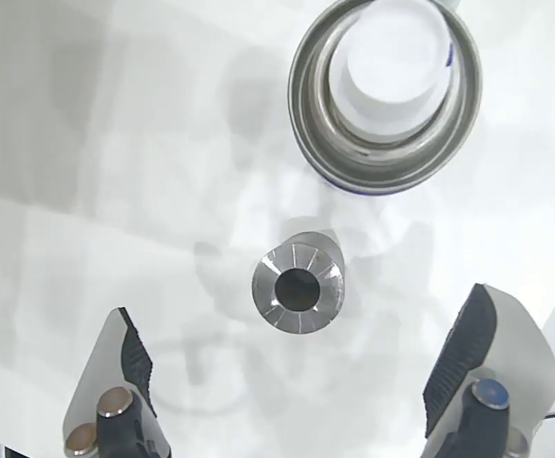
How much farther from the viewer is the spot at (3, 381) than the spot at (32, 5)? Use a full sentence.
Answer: The distance from the camera to the spot at (3, 381) exceeds that to the spot at (32, 5) by 1.8in.
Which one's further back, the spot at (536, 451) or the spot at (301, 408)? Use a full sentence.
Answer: Checking the spot at (536, 451) against the spot at (301, 408), the farther from the camera turns out to be the spot at (536, 451).
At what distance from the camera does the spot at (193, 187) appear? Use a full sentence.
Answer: In this image, the depth of the spot at (193, 187) is roughly 7.2in.
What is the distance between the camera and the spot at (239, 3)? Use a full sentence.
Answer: The range from the camera to the spot at (239, 3) is 6.4in.
